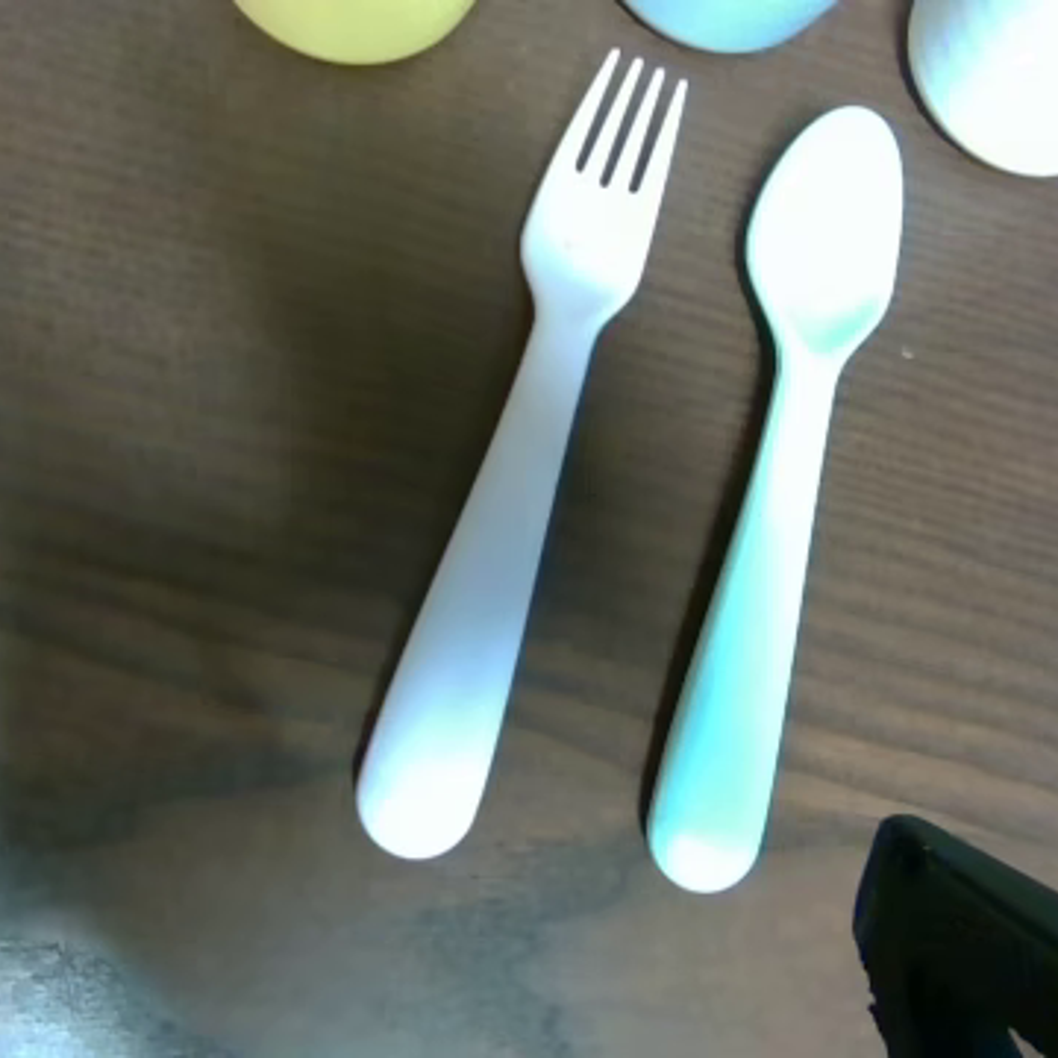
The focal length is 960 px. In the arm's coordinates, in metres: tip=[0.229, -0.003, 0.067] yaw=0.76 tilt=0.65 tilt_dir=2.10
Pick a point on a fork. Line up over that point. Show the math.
Fork: pixel (592, 216)
Spot straight below the gripper: (309, 794)
Offset right in the picture ≈ 0.054 m
Offset up in the picture ≈ 0.113 m
Picture right, in the arm's axes = (cos(yaw), sin(yaw)) = (cos(0.76), sin(0.76)) = (0.725, 0.689)
Picture up, in the arm's axes = (-sin(yaw), cos(yaw)) = (-0.689, 0.725)
Move = offset right × picture right + offset up × picture up = 0.054 × (0.725, 0.689) + 0.113 × (-0.689, 0.725) = (-0.039, 0.119) m
Target = tip + move = (0.229, -0.003) + (-0.039, 0.119) = (0.190, 0.116) m
Length of the move = √((-0.039)² + 0.119²) = 0.125 m
Lined up before the move (within 0.02 m)? 0.125 ≥ 0.02, so no
